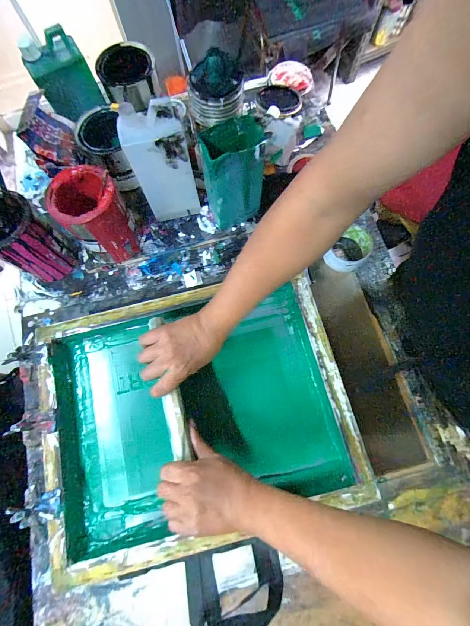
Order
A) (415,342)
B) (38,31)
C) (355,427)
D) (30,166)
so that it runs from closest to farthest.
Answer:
(355,427), (415,342), (30,166), (38,31)

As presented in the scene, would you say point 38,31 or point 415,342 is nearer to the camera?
point 415,342

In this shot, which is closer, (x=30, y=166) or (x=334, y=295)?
(x=334, y=295)

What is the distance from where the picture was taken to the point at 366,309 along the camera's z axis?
566 millimetres

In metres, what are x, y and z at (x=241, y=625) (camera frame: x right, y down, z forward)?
(0.010, 0.434, 0.402)

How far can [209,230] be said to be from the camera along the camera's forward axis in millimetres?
596

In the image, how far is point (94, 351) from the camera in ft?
1.79

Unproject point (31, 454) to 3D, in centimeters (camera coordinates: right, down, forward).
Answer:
(-35.5, 24.7, 50.4)

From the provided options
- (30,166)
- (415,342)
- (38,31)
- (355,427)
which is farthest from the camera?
(38,31)

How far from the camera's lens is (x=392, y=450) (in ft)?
1.63

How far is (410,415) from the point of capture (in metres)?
0.51

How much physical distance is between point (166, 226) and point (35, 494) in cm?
53.3

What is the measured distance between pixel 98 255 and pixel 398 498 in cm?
69.3

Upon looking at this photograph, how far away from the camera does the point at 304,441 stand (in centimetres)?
49.9

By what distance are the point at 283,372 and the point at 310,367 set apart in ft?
0.17

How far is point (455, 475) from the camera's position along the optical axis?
47.7 cm

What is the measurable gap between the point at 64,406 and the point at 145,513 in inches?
8.79

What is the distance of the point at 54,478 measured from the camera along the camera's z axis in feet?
1.49

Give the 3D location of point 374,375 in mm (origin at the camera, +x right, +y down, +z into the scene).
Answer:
(258, 116, 533)

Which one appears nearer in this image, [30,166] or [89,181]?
[89,181]

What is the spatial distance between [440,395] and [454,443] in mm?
80

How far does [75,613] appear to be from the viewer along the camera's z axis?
442 millimetres

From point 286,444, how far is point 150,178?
514mm
